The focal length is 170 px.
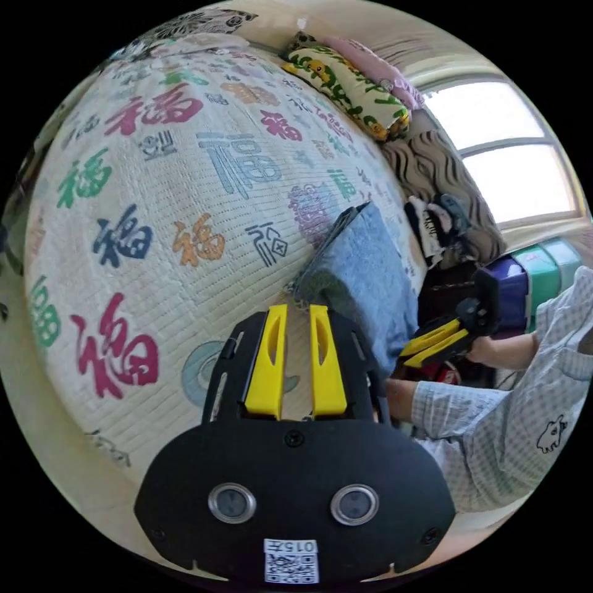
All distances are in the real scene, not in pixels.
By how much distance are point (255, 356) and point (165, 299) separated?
133mm

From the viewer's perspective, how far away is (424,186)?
0.74m

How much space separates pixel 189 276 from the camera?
0.528 ft

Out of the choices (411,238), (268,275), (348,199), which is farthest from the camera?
(411,238)

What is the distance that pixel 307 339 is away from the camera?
0.789ft

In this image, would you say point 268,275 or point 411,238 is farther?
point 411,238

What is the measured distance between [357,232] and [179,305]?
0.734 ft

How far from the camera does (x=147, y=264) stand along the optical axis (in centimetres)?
13.2

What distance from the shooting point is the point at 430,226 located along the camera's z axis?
2.269ft

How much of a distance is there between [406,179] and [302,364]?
1.20m

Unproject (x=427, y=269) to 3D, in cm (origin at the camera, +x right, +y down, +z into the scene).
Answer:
(73.6, -18.6, 82.1)

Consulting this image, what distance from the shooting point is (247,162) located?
0.21 metres

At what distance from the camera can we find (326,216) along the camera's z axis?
29.8 cm

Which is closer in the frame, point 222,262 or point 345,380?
point 345,380

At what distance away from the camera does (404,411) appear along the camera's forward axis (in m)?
0.36

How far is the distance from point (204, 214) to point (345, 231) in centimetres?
16.8

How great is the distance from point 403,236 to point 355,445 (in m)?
0.73

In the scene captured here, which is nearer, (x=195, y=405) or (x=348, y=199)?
(x=195, y=405)

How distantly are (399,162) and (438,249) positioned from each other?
0.59 metres

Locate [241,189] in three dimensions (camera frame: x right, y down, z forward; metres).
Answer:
(-0.079, -0.154, 0.200)

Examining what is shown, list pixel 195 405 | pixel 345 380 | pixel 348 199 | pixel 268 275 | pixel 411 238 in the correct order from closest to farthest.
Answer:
pixel 345 380
pixel 195 405
pixel 268 275
pixel 348 199
pixel 411 238

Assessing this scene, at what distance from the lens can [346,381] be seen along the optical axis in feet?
0.23

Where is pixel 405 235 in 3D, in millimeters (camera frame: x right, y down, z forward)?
(434, -271, 598)
